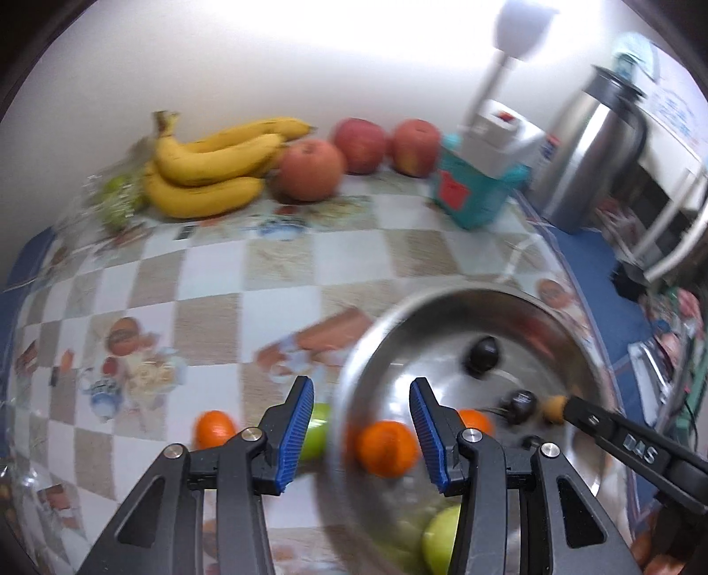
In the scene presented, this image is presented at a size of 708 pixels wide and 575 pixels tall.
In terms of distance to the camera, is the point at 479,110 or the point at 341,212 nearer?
the point at 479,110

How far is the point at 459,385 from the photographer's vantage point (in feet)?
0.64

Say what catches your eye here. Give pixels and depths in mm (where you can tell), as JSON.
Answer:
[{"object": "green fruit", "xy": [440, 544]}, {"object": "bench", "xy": [283, 269], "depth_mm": 230}]

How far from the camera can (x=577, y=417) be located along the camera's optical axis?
129mm

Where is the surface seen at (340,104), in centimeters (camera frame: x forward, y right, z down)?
(28.9, -2.4, -28.0)

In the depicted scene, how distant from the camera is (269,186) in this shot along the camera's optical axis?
294 millimetres

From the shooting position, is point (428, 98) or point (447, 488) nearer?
point (447, 488)

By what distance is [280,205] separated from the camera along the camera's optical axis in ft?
0.90

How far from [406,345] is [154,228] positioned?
31.7cm

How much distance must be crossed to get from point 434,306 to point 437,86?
331 millimetres

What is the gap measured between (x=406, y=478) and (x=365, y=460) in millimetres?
40

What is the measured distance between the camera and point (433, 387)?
19.1cm

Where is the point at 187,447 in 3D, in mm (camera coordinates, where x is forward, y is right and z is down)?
(153, -126, 100)

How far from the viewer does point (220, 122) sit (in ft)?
0.90

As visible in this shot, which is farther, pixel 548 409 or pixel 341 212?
pixel 341 212

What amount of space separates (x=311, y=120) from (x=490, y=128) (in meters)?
0.25

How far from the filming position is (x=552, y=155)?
260 mm

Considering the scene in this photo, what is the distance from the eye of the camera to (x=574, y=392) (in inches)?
7.04
